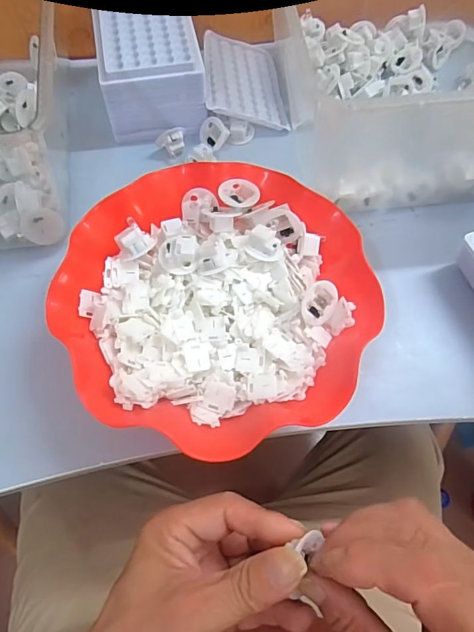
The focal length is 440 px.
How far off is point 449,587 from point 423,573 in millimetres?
10

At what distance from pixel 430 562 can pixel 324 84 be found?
0.444 metres

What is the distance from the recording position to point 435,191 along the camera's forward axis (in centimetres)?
40.8

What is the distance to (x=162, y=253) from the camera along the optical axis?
32.6 centimetres

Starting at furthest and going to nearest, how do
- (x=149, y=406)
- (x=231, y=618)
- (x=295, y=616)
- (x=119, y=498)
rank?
(x=119, y=498)
(x=149, y=406)
(x=295, y=616)
(x=231, y=618)

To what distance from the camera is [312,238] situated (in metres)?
0.339

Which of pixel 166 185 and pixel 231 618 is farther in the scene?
pixel 166 185

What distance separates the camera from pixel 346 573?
0.184 m

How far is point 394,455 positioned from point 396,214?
276 mm

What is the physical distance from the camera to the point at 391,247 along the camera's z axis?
0.403 m

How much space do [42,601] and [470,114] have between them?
0.616 m

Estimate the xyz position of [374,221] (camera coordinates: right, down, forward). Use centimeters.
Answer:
(13.0, -9.0, 41.5)

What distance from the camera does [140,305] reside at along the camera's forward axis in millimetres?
319

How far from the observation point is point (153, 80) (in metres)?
0.404

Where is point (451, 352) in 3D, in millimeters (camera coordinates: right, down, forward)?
(179, 31, 364)

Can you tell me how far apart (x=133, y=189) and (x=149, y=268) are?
0.223 ft

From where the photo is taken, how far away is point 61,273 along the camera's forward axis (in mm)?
311

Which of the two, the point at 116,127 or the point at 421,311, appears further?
the point at 116,127

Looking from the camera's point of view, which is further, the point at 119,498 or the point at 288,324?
the point at 119,498

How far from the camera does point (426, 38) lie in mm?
504

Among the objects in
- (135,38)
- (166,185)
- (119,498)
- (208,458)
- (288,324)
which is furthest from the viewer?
(119,498)

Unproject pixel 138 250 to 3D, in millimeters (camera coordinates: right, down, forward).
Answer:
(-74, -49, 327)

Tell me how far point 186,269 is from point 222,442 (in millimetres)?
131
